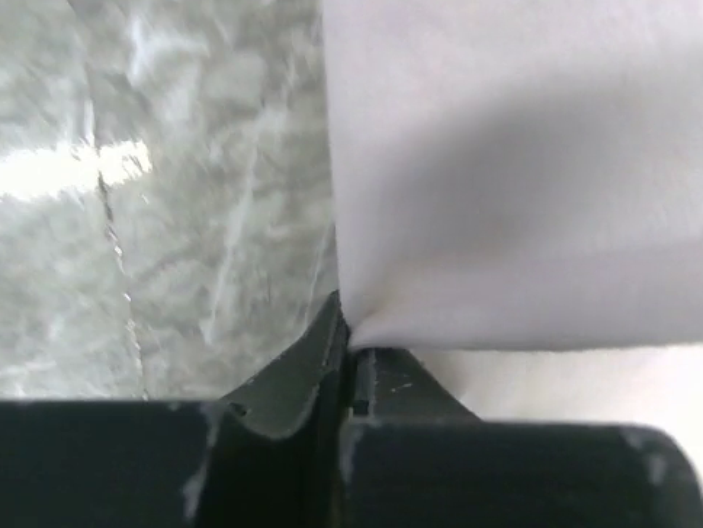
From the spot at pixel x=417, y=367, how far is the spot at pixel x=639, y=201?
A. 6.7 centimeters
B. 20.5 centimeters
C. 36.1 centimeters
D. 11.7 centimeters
D.
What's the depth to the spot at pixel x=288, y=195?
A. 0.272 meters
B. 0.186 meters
B.
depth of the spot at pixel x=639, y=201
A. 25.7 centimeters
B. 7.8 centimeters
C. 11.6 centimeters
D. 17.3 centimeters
D.
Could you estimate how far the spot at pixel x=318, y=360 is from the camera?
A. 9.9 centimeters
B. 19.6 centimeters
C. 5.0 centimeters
A.
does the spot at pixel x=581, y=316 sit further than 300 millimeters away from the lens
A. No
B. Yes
A.
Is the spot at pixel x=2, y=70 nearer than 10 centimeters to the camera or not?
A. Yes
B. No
B.
